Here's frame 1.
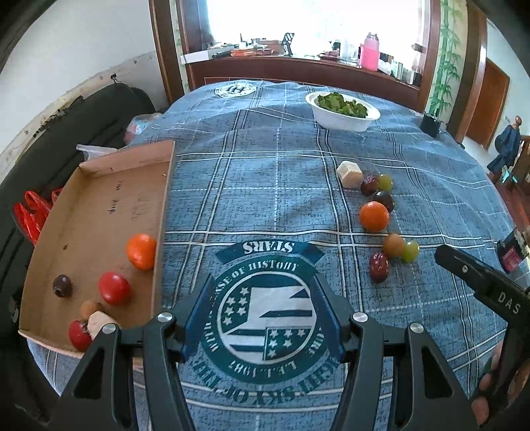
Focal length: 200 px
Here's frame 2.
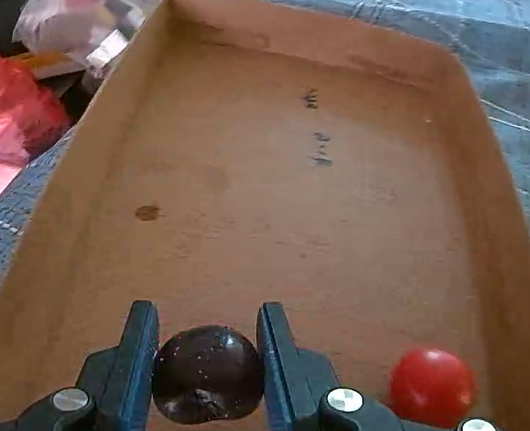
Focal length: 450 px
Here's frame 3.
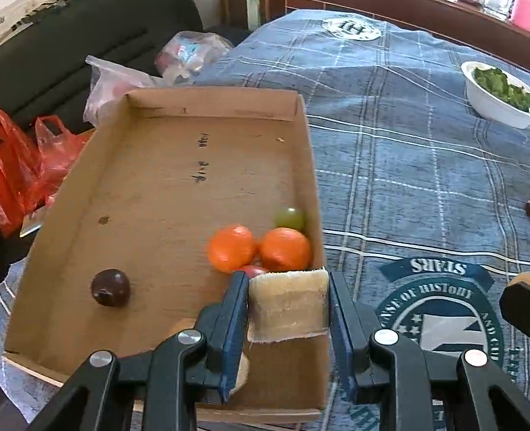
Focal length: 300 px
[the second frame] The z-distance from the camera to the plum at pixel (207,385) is 3.9 inches.
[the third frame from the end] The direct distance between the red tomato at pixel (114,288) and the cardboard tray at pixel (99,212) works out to 5.9 inches.
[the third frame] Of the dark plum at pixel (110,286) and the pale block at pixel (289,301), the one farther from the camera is the dark plum.
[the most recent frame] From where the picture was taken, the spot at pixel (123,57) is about 35.1 inches away.
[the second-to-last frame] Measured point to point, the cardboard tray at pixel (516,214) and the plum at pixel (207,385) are 6.8 inches apart.
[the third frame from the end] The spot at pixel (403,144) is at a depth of 12.6 inches.
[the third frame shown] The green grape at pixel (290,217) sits 8.8 inches from the camera.
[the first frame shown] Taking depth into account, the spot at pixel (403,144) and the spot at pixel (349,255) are 12.1 inches apart.
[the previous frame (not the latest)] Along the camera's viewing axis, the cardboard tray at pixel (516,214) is 7.8 inches out.
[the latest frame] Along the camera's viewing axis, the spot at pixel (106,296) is 6.9 inches out.
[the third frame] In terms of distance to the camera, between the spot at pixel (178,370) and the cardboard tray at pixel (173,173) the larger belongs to the cardboard tray at pixel (173,173).
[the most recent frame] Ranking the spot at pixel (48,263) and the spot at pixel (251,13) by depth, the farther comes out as the spot at pixel (251,13).
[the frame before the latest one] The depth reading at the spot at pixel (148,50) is 9.6 inches.
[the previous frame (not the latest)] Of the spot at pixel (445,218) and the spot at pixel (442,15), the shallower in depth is the spot at pixel (445,218).
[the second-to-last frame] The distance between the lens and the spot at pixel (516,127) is 11.5 inches.
